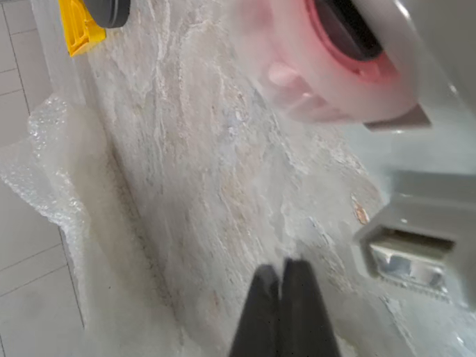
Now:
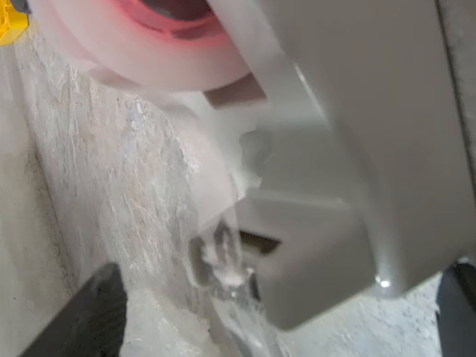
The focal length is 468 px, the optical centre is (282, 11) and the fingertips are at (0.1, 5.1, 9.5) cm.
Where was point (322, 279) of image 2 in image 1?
out of view
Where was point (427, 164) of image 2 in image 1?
out of view
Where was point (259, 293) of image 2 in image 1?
[441, 283]
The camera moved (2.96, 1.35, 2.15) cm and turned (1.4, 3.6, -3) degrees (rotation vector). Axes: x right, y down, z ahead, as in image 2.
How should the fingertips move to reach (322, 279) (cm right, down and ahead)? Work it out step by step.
In image 1: out of view, so can't triangulate
Depth by eye ≈ 8.0 cm
Right of the camera ≈ 0.7 cm
Down from the camera ≈ 4.3 cm
Offset = (right, down, depth) − fingertips = (0.7, 4.3, 8.0) − (0.1, 5.1, 9.5) = (0.6, -0.8, -1.5) cm
Between the fingers? maybe
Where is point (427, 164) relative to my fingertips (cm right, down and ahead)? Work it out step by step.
In image 1: out of view, so can't triangulate
Depth by eye ≈ 8.8 cm
Right of the camera ≈ 2.7 cm
Down from the camera ≈ 2.7 cm
Offset = (right, down, depth) − fingertips = (2.7, 2.7, 8.8) − (0.1, 5.1, 9.5) = (2.6, -2.4, -0.7) cm
Between the fingers? no
